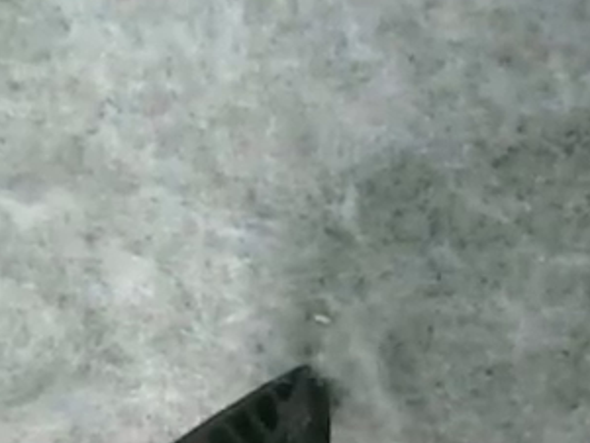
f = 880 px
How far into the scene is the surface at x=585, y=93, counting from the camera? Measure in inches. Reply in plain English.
The estimated depth of the surface at x=585, y=93 from the camera is 4.5 in.
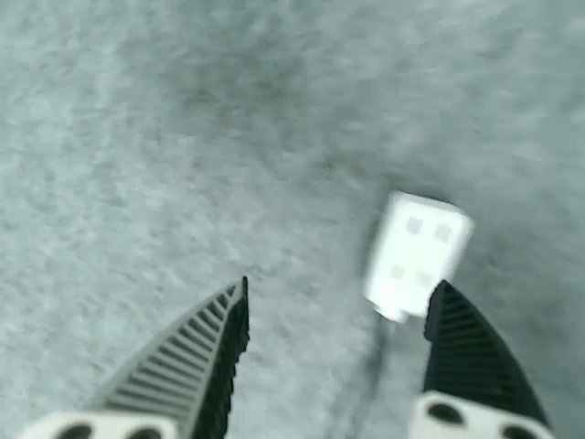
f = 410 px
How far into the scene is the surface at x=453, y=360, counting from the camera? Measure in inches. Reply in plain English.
The estimated depth of the surface at x=453, y=360 from the camera is 3.5 in.
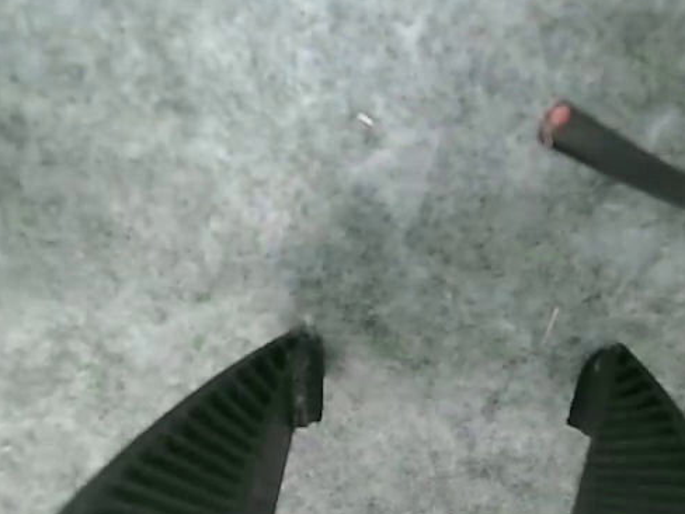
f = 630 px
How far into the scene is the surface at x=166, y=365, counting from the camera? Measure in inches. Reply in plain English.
The estimated depth of the surface at x=166, y=365 from the camera is 4.8 in.
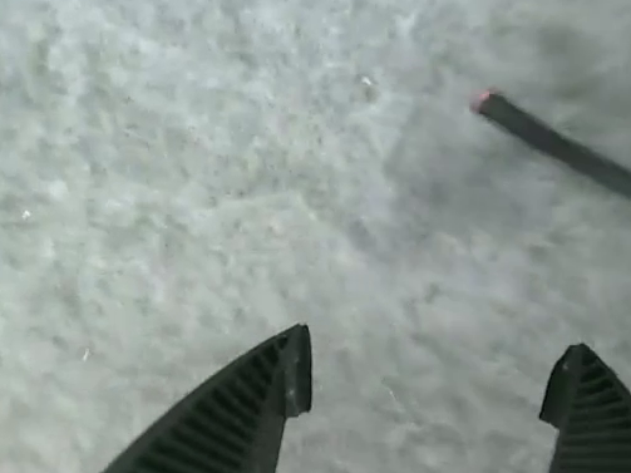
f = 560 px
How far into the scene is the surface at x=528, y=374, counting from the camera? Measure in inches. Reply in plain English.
The estimated depth of the surface at x=528, y=374 from the camera is 6.5 in.
